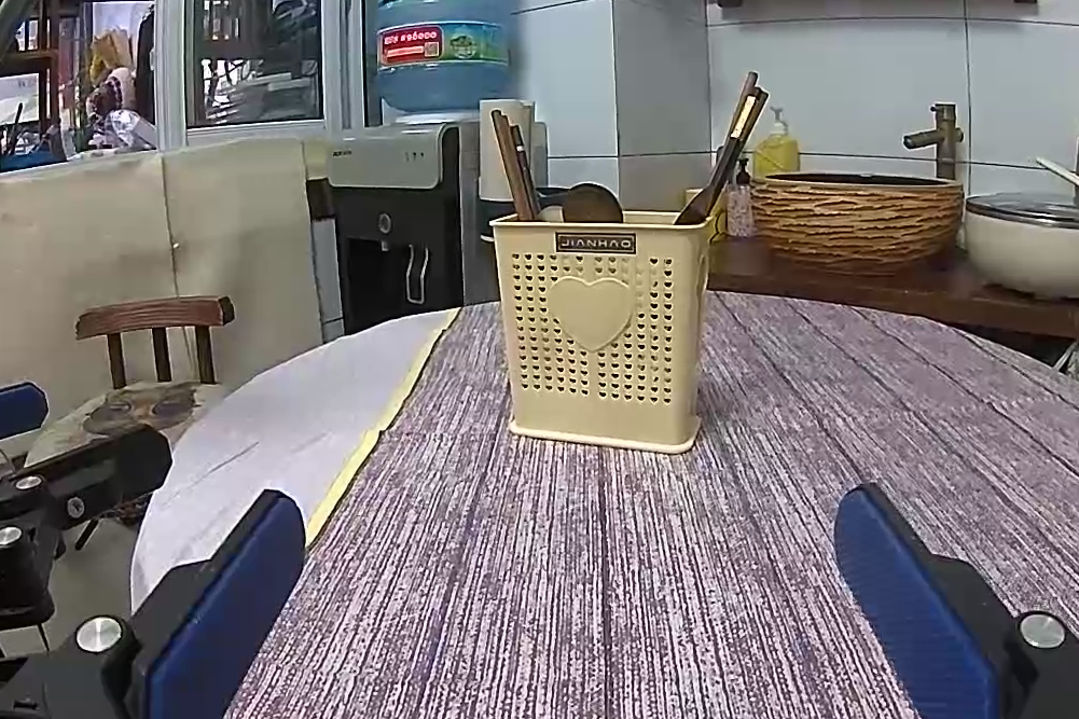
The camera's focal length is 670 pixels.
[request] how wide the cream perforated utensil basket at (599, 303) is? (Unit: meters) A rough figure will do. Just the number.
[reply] 0.13
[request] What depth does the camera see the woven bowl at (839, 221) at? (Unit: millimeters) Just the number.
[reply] 925
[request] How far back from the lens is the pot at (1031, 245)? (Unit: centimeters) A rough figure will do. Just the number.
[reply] 73
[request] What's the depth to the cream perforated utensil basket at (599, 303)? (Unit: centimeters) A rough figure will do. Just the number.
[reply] 42
